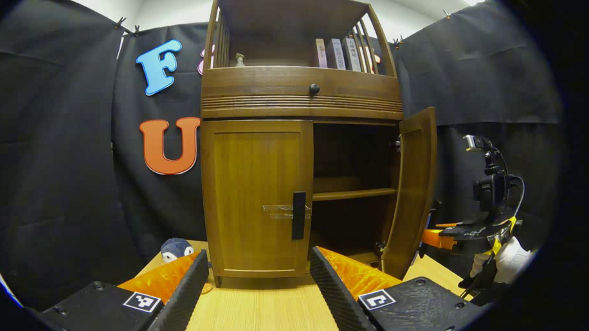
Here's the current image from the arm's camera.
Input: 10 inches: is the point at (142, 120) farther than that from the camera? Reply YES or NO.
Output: YES
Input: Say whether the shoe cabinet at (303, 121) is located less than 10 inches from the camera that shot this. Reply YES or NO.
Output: NO
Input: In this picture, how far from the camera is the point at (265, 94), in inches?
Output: 17.9 inches
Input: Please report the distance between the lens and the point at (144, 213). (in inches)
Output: 30.8 inches
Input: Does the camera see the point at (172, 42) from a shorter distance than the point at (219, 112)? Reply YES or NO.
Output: NO
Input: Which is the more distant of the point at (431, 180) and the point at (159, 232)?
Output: the point at (159, 232)
